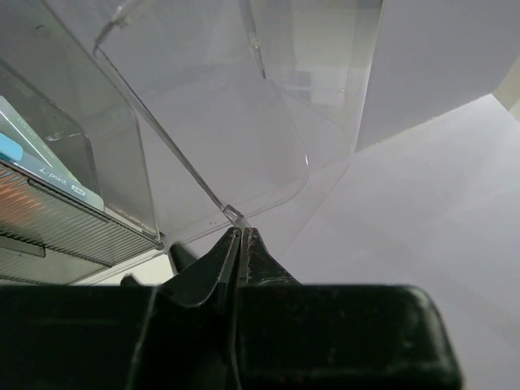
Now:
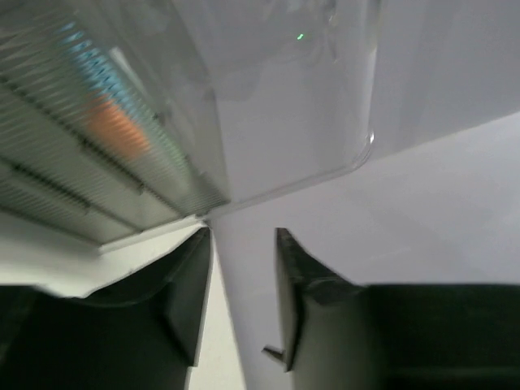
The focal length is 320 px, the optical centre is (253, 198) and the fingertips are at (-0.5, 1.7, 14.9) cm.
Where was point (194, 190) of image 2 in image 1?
[113, 239]
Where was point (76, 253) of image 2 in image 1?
out of view
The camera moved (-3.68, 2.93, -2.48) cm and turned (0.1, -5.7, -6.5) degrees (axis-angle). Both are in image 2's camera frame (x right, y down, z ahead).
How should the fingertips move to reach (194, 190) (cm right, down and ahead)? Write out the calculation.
In image 1: (113, 239)
Lens distortion: small
Corrected for the turn = (113, 239) rotated by (-0.1, 5.7, 6.5) degrees = (146, 224)
Shift in x = 146 - 194 = -48 px
Pixels from centre = 146 - 253 = -107 px
Depth = (focal length × move right - pixels from centre × move ahead) / shift = (320 × (-3.68) - (-107) × (-2.48)) / (-48) = (-1177.6 - 265.36) / (-48) = -1442.96 / (-48) = 30.1 cm
Right of the camera = (x - centre x) × depth / focal length = (194 - 253) × 30.1 / 320 = -5.5 cm
Down from the camera = (y - centre y) × depth / focal length = (190 - 198) × 30.1 / 320 = -0.8 cm
Offset = (right, down, depth) - fingertips = (-5.5, -0.8, 30.1) - (-0.5, 1.7, 14.9) = (-5.0, -2.5, 15.2) cm
Would the fingertips close on that exact spot? no
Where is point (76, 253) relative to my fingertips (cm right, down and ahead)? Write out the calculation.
In image 1: out of view, so can't triangulate
Depth by eye ≈ 31.9 cm
Right of the camera ≈ -17.8 cm
Down from the camera ≈ 5.5 cm
Offset = (right, down, depth) - fingertips = (-17.8, 5.5, 31.9) - (-0.5, 1.7, 14.9) = (-17.3, 3.8, 17.0) cm
Would the fingertips close on that exact spot? no
